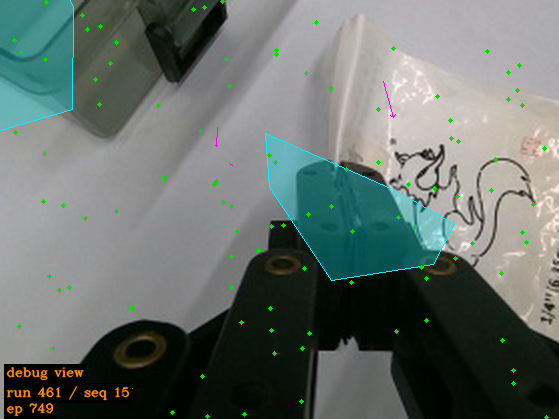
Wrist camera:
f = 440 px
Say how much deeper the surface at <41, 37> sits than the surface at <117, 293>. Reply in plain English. By about 0.023 m.
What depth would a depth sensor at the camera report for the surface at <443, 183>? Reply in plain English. The surface at <443, 183> sits about 0.117 m away.
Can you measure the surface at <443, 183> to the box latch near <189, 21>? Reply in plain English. My estimate is 0.079 m.
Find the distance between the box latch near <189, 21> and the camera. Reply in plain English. It's about 0.111 m away.
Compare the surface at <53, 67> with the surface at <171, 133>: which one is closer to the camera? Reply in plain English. The surface at <53, 67> is closer.
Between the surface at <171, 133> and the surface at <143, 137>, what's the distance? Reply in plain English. It comes to 0.008 m.
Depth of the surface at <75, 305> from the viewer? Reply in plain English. Estimated at 0.112 m.
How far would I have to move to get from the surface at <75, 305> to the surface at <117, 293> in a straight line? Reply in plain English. Close to 0.010 m.
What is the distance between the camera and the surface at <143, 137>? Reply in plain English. The surface at <143, 137> sits about 0.124 m away.
